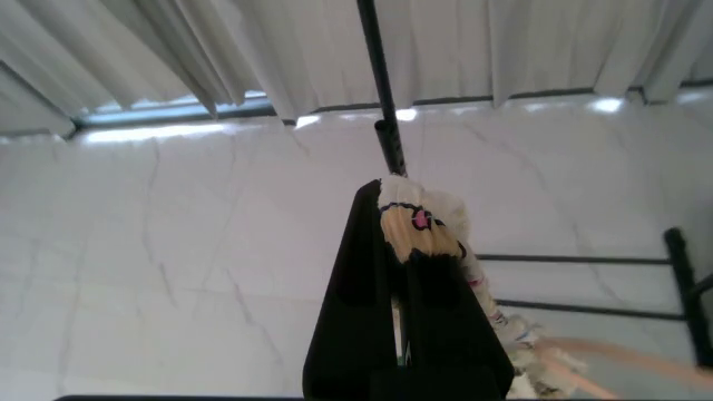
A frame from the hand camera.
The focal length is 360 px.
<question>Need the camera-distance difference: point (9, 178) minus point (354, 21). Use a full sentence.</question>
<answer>Compared with point (354, 21), point (9, 178) is farther from the lens by 0.71 m.</answer>
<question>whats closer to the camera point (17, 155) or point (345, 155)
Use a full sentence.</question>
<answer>Measured from the camera, the closer of point (17, 155) and point (345, 155) is point (345, 155).</answer>
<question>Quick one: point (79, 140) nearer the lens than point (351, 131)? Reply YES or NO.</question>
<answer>NO</answer>
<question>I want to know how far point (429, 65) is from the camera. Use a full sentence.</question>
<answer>Point (429, 65) appears at a camera distance of 1.47 m.</answer>
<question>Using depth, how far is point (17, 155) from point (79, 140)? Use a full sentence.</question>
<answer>The real-world distance between point (17, 155) and point (79, 140) is approximately 0.45 m.</answer>
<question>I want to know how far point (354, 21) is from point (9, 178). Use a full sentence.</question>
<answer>The estimated distance from point (9, 178) to point (354, 21) is 2.15 m.</answer>
